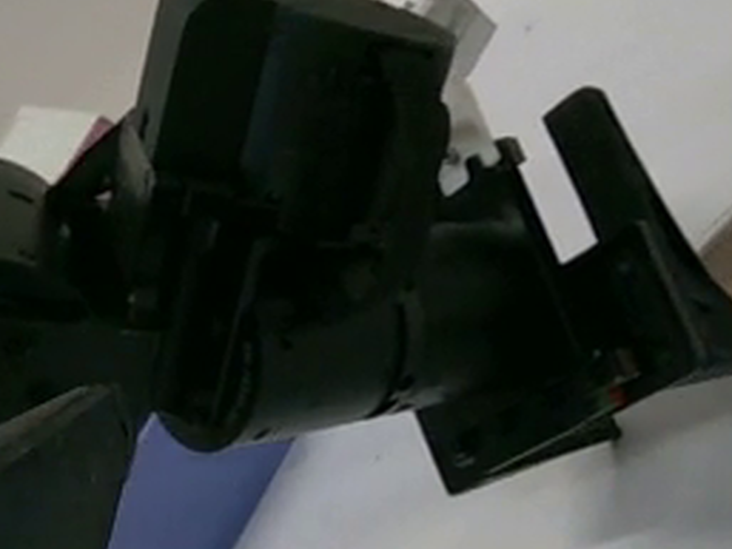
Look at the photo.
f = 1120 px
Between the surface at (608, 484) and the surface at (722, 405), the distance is 5.6 centimeters.
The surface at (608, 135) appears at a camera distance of 35.6 centimeters.
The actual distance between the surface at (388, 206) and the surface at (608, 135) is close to 11.5 centimeters.
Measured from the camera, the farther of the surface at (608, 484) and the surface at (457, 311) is the surface at (608, 484).
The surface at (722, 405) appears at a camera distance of 41.0 centimeters.
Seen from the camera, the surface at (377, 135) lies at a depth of 26.8 centimeters.
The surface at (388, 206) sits 27.2 centimeters from the camera.
